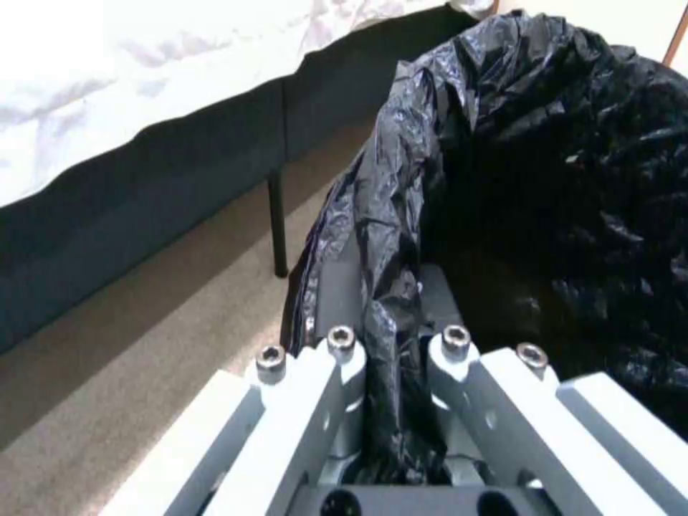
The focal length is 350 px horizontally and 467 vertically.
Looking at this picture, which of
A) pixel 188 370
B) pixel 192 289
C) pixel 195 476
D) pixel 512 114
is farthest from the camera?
pixel 192 289

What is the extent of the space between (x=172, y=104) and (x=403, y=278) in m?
0.321

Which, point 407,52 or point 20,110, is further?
point 407,52

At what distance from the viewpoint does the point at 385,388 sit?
90 millimetres

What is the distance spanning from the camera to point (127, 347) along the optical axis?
1.876 feet

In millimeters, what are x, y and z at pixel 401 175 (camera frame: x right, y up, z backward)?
(20, 20, -119)

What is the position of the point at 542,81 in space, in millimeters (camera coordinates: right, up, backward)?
(88, 58, -154)

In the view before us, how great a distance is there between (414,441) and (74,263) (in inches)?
15.03

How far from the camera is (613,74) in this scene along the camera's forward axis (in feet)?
0.517

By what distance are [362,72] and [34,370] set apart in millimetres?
664

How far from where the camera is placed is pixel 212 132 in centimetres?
43.0

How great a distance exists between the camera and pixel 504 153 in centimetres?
16.9

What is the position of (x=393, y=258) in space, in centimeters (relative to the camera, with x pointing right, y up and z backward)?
(1.4, -0.1, -10.3)

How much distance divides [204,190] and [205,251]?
11.76 inches

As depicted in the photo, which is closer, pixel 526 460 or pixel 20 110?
pixel 526 460

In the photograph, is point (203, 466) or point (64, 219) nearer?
point (203, 466)

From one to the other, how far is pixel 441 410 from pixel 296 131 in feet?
1.721

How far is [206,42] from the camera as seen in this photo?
341 millimetres

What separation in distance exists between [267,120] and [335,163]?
490 mm

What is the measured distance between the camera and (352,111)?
70.5 cm

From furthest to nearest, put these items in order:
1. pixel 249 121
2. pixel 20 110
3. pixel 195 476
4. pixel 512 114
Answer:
pixel 249 121 → pixel 20 110 → pixel 512 114 → pixel 195 476

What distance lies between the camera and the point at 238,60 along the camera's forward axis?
0.375 m

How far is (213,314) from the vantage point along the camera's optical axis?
62.9cm
